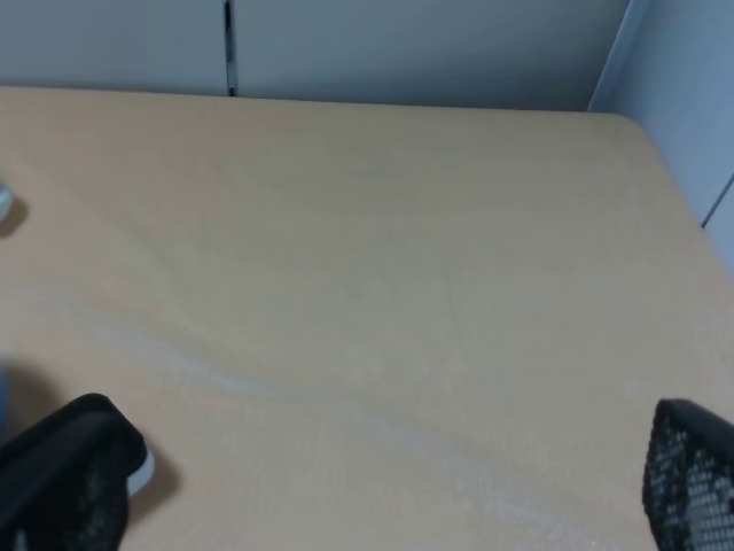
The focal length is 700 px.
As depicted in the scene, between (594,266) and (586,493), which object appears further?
(594,266)

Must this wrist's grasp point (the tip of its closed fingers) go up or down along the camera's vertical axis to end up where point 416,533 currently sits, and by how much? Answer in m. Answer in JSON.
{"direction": "down", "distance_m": 0.113}

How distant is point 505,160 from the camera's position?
638 mm

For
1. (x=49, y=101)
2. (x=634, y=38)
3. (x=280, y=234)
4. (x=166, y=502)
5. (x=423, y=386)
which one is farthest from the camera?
(x=634, y=38)

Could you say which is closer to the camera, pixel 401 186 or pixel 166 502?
pixel 166 502

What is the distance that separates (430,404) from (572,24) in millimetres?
438

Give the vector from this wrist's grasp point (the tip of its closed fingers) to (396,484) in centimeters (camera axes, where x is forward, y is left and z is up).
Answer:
(28.8, -1.3, -9.1)

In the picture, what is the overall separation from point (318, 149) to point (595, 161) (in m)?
0.257

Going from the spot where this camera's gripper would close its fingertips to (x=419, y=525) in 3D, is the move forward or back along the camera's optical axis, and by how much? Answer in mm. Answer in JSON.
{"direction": "forward", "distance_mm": 274}

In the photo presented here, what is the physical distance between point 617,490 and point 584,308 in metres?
0.145

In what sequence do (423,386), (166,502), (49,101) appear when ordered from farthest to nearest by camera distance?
(49,101) → (423,386) → (166,502)

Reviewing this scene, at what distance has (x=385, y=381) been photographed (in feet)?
1.500

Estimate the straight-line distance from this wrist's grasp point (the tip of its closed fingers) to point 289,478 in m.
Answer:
0.301

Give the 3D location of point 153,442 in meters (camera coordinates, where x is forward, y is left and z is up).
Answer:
(0.410, 0.126, -0.097)

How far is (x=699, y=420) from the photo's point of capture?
0.108 m

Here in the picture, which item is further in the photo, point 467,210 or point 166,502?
point 467,210

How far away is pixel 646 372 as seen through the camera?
19.22 inches

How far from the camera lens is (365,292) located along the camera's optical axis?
1.670ft

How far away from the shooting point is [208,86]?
0.672 m

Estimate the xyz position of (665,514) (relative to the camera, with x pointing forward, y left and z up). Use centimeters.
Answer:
(11.5, -4.8, -3.9)

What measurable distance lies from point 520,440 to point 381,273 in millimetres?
159

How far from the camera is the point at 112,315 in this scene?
468mm

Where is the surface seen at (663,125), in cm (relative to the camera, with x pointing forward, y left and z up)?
(66.5, -27.7, 14.2)

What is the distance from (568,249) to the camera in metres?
0.565

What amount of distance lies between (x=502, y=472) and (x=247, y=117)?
15.35 inches

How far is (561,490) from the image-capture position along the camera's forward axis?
1.376 feet

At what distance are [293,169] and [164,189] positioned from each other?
107 mm
